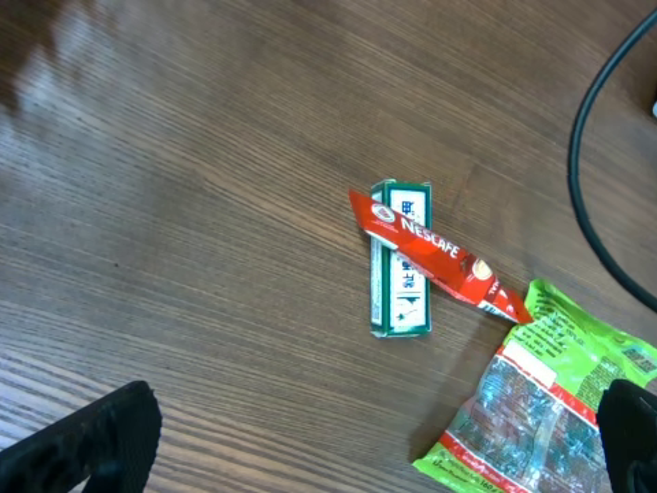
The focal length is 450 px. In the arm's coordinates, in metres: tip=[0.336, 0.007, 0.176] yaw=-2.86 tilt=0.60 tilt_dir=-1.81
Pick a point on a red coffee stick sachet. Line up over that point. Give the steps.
Red coffee stick sachet: pixel (452, 267)
Going straight down, the gripper lands at: (280, 317)
Offset right in the picture: about 0.103 m
Offset up in the picture: about 0.033 m
Picture right, in the arm's axes = (cos(yaw), sin(yaw)) = (cos(-2.86), sin(-2.86)) = (-0.961, -0.278)
Picture up, in the arm's axes = (-sin(yaw), cos(yaw)) = (0.278, -0.961)
Move = offset right * picture right + offset up * picture up = 0.103 * (-0.961, -0.278) + 0.033 * (0.278, -0.961) = (-0.090, -0.060) m
Goal = tip + move = (0.336, 0.007) + (-0.090, -0.060) = (0.246, -0.053) m
Length of the move = sqrt((-0.090)^2 + (-0.060)^2) = 0.108 m
Lined up before the move (within 0.02 m)? 0.108 >= 0.02, so no
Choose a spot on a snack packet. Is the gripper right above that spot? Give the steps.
Snack packet: pixel (519, 444)
Going straight down, the gripper lands at: (280, 317)
Offset right in the picture: about 0.163 m
Offset up in the picture: about -0.089 m
Picture right, in the arm's axes = (cos(yaw), sin(yaw)) = (cos(-2.86), sin(-2.86)) = (-0.961, -0.278)
Picture up, in the arm's axes = (-sin(yaw), cos(yaw)) = (0.278, -0.961)
Move = offset right * picture right + offset up * picture up = 0.163 * (-0.961, -0.278) + (-0.089) * (0.278, -0.961) = (-0.181, 0.040) m
Goal = tip + move = (0.336, 0.007) + (-0.181, 0.040) = (0.155, 0.047) m
Length of the move = sqrt((-0.181)^2 + 0.040^2) = 0.185 m
Lined up (within 0.02 m)? 0.185 >= 0.02, so no
